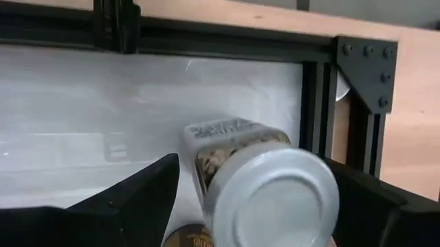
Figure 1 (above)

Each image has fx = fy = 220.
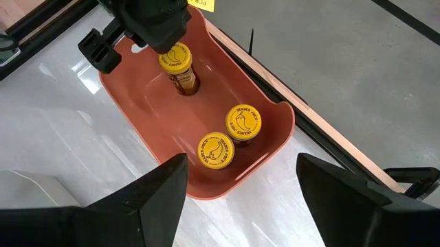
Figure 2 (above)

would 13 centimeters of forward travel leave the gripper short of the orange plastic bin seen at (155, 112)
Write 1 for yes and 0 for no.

1

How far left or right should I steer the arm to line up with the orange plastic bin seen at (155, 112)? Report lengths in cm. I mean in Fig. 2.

14.3 centimeters to the left

